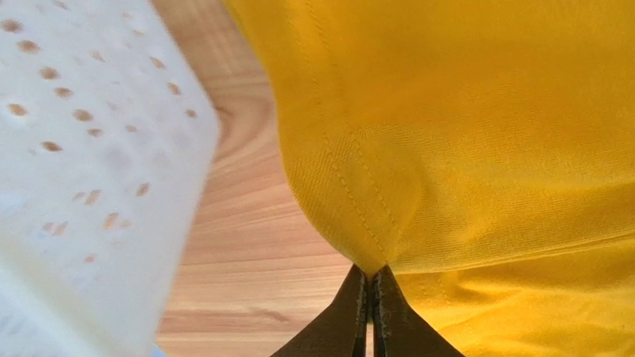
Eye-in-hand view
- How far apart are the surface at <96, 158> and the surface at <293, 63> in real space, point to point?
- ~7 centimeters
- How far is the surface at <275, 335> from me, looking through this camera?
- ~28 centimeters
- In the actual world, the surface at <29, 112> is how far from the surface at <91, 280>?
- ~4 centimeters
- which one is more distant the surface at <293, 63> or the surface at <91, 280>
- The surface at <293, 63>
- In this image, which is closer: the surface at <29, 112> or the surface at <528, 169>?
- The surface at <29, 112>
